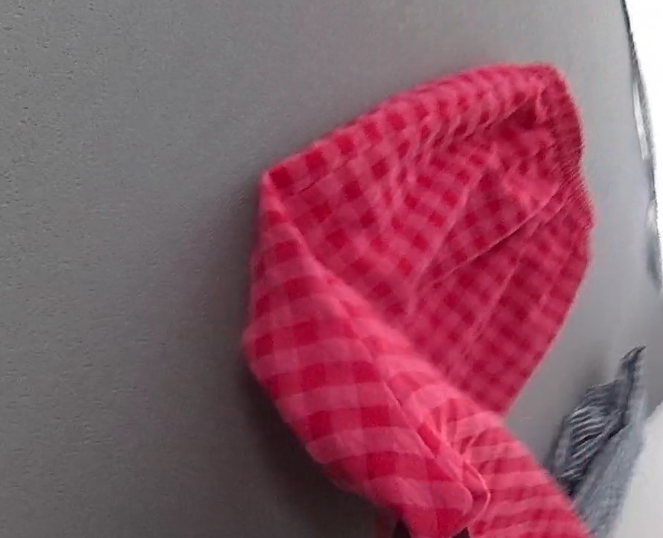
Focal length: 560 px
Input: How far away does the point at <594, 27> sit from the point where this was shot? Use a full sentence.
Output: From where the picture was taken, the point at <594, 27> is about 411 millimeters away.
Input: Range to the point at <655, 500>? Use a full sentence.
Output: The z-distance from the camera to the point at <655, 500> is 685 millimeters.
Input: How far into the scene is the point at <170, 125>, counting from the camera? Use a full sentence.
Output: The camera sees the point at <170, 125> at a depth of 185 millimeters.
